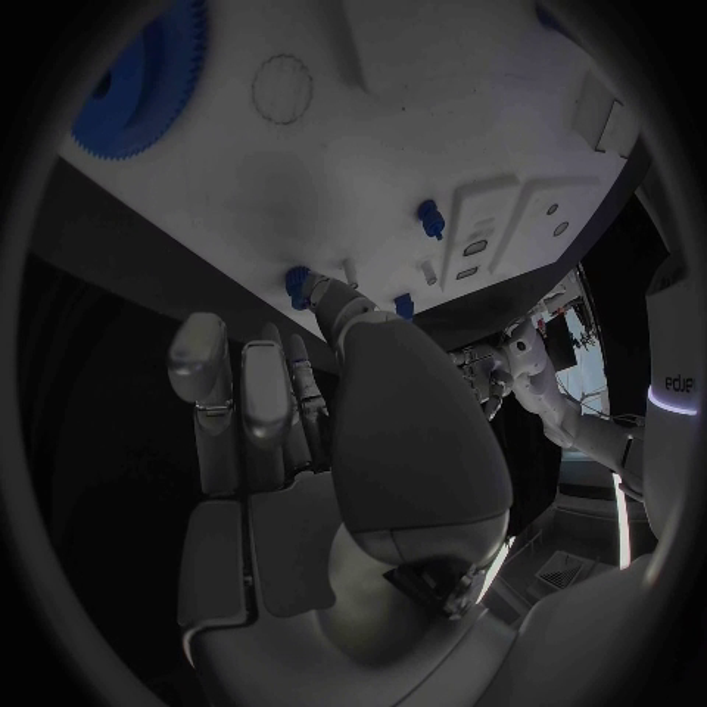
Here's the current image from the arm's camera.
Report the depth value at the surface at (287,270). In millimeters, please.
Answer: ~136 mm.
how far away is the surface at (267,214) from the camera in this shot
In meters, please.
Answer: ~0.093 m.
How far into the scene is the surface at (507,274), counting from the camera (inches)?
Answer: ~8.2 in.
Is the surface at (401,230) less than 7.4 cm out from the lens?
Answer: No.
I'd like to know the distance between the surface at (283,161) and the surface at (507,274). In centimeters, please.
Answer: ~27.8 cm.
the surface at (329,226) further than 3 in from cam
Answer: Yes.
